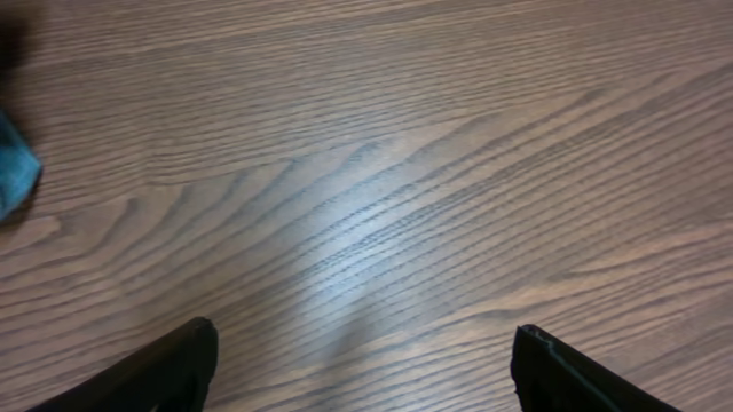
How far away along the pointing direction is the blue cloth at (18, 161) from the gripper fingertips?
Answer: 0.116 metres.
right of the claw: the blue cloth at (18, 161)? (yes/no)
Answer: No.
